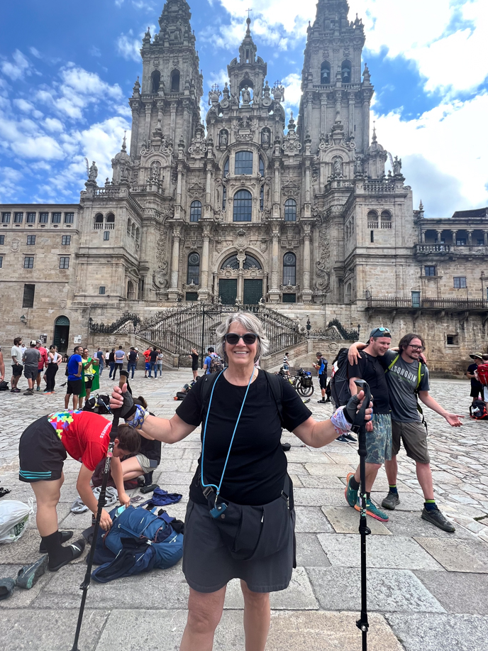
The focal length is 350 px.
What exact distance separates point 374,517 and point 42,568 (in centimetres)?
338

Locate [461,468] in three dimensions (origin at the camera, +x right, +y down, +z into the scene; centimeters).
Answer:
(362, 239, 607)

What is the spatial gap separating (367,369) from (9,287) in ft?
114

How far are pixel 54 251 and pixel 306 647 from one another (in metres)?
34.4

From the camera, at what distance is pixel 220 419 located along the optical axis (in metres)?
1.89

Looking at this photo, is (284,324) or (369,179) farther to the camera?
(369,179)

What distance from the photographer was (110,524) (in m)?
3.08

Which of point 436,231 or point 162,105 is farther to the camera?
point 162,105

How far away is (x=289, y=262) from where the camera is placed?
3676 cm

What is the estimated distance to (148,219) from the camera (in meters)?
34.7

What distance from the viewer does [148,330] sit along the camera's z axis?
2506cm

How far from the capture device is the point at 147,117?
39.4 meters

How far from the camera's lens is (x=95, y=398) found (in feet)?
12.9

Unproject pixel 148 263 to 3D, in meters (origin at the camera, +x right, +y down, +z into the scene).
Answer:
(-9.40, -6.13, 34.42)

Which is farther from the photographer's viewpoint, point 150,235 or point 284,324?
point 150,235

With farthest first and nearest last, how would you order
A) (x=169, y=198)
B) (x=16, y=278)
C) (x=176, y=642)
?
(x=169, y=198)
(x=16, y=278)
(x=176, y=642)

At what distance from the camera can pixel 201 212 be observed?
37532 millimetres

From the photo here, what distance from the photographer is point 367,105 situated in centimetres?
3982

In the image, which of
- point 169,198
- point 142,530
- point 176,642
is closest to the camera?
point 176,642

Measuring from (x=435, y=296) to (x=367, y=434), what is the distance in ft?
92.5

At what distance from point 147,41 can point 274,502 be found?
5475 centimetres

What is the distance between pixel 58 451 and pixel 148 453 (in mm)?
1972

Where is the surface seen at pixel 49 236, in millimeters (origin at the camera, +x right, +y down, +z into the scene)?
(-17415, -7992, 31009)
